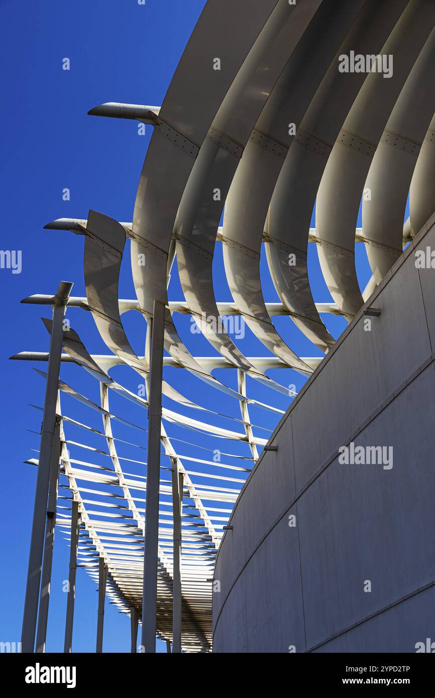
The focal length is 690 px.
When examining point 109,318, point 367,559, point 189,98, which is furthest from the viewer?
point 109,318

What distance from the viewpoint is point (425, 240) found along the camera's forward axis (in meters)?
7.14

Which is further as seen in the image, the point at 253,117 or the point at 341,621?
the point at 253,117

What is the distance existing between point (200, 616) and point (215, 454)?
1109 inches

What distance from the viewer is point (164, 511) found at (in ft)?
121

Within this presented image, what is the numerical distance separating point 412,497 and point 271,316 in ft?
38.0

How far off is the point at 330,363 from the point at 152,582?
5833 millimetres

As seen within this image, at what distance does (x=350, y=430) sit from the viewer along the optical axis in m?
8.73

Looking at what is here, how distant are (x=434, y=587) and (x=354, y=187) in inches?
380

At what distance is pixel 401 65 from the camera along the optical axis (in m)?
12.2

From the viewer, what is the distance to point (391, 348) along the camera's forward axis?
7.84 metres

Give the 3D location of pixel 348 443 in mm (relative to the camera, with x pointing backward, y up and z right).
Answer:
(-8766, -1198, 1671)

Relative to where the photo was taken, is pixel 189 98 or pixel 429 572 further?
pixel 189 98

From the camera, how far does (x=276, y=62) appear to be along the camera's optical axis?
1089 cm

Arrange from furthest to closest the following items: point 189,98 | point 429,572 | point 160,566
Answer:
1. point 160,566
2. point 189,98
3. point 429,572

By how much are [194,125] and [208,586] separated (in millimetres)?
37860

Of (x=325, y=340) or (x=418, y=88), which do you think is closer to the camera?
(x=418, y=88)

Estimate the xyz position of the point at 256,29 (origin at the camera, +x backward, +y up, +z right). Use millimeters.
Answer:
(-9719, 4510, 549)

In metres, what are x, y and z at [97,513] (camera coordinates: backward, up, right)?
(-33.38, -7.97, -5.80)

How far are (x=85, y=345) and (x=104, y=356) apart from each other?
9.59 feet

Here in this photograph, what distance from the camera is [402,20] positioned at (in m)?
11.8

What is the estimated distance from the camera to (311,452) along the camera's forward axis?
10203 mm

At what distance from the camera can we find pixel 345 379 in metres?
9.10
